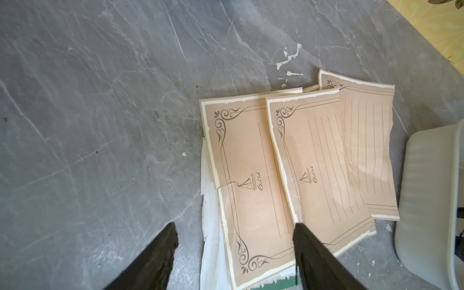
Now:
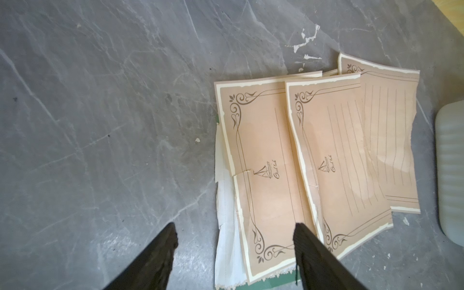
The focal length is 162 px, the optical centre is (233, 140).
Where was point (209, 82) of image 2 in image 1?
[195, 99]
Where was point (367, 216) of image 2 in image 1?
[349, 224]
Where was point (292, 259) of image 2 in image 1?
[276, 269]
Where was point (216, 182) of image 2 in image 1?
[202, 194]
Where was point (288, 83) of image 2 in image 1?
[268, 100]
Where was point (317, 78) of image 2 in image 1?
[298, 94]
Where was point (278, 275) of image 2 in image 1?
[262, 286]
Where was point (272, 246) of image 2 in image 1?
[256, 256]
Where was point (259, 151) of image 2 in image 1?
[243, 164]
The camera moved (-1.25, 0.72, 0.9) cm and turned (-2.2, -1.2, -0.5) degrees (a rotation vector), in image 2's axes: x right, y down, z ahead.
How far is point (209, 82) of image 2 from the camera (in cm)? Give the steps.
Match in image 1: (195, 99)
Lens distortion: small
With the camera's turn undone = (195, 99) rotated by (2.2, 1.2, 0.5) degrees = (199, 92)
Disparity in x = 199 - 209 = -10 px
Pixels from centre = 199 - 233 = -34 px
Depth = (focal length * move right - pixels from centre * move ahead) / disparity = (162 * (-1.25) - (-34) * 0.9) / (-10) = (-202.5 - (-30.6)) / (-10) = -171.9 / (-10) = 17.2 cm
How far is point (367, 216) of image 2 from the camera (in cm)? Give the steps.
Match in image 1: (349, 224)
Lens distortion: small, but non-square pixels can throw off triangulation
Depth by eye: about 19.5 cm
